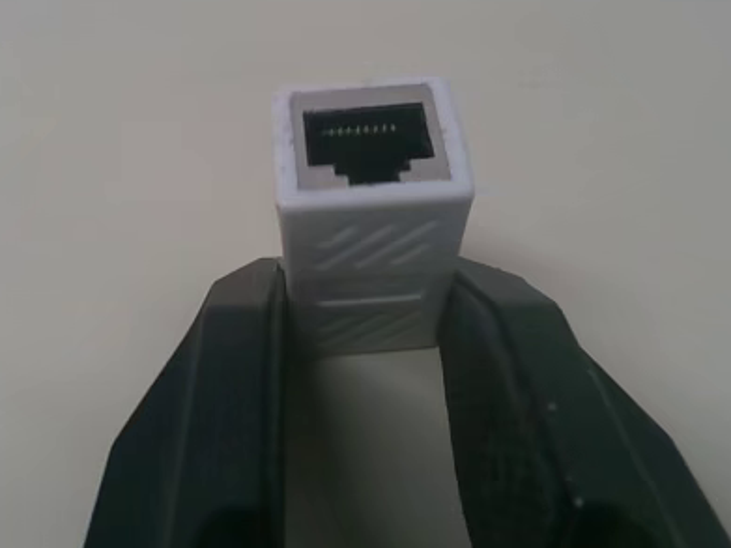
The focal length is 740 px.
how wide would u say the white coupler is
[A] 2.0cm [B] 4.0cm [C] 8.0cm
A
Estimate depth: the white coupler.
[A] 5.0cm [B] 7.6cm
B
